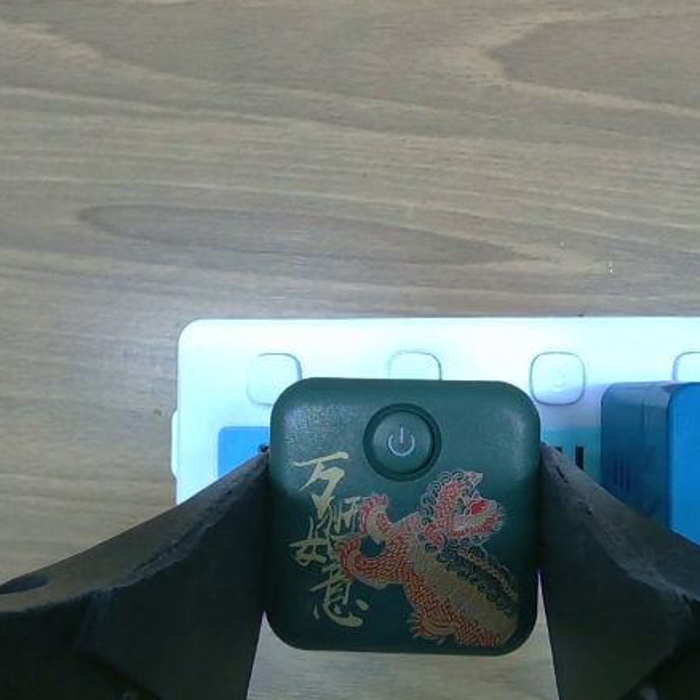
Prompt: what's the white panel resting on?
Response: a wood-grain surface

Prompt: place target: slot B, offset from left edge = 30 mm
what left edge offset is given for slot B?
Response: The offset given for slot B is 30 mm from the left edge.

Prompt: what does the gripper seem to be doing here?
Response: It seems to be holding a dark green box-shaped device over a white panel, either placing it or picking it up.

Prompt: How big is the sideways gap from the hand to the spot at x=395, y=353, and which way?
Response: 0.4 cm left.

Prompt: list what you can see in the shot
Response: A dark green device with a power button, two dark gripper fingers, a white panel with rounded-square markings, a blue block and a wood-grain surface.

